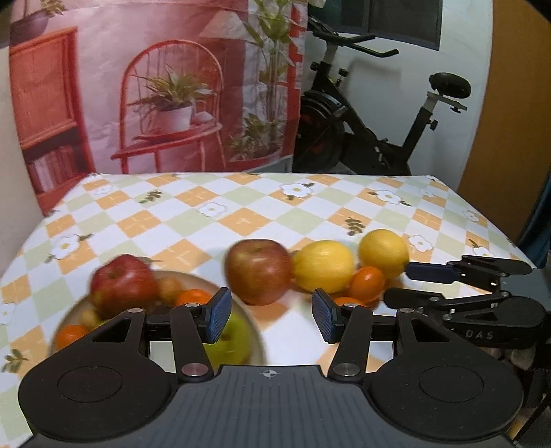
which is nearer, the surface at (x=449, y=324) or the surface at (x=310, y=68)

surface at (x=449, y=324)

How far off is the surface at (x=74, y=87) from whoever took this picture, in m? No need to be exact.

0.46

Find the real distance, not the image one, between the surface at (x=302, y=123) and the surface at (x=74, y=87). (Unit: m) No need to be exact.

1.16

The surface at (x=265, y=162) — depth, in m? No need to be exact.

1.25

From where this photo was taken, how far away is the surface at (x=302, y=123), in m? No need to be exact.

1.35

